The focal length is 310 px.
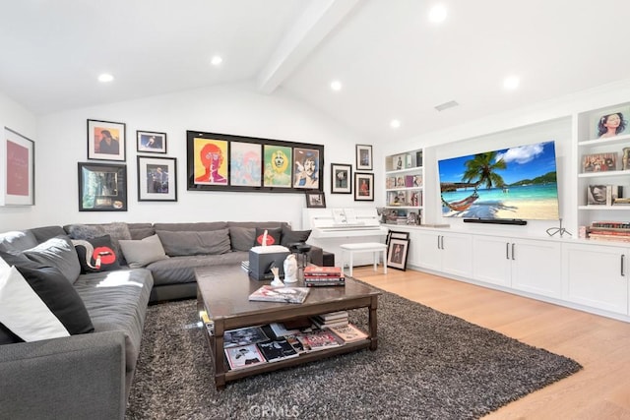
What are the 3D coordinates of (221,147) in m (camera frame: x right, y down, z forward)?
(-1.33, -0.90, 4.48)

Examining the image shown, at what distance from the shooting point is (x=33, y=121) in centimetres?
345

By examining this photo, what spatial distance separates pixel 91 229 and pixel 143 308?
1574 millimetres

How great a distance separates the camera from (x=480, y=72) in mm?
3355

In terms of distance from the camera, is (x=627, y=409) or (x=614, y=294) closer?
(x=627, y=409)

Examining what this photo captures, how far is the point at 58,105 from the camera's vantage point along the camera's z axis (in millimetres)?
3434

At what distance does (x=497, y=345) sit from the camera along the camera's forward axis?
2.28 m

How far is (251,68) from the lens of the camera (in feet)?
13.8

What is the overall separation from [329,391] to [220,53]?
340cm

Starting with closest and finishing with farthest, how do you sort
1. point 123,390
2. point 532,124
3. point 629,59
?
point 123,390, point 629,59, point 532,124

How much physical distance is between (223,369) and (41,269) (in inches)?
40.1

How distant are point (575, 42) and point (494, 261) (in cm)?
238

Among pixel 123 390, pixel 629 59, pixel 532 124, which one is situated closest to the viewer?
pixel 123 390

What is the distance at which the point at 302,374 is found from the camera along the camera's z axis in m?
1.89

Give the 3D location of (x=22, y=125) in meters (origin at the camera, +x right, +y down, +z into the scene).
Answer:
(-2.93, -0.85, 3.14)

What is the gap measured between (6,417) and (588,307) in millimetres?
4214

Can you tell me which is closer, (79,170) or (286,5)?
(286,5)

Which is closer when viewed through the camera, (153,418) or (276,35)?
(153,418)

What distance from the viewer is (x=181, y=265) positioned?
3.30 meters

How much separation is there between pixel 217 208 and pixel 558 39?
420 centimetres

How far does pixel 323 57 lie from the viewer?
3.89m

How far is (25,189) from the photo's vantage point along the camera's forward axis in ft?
10.4

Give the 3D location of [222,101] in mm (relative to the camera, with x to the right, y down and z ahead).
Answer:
(-1333, -1569, 4535)
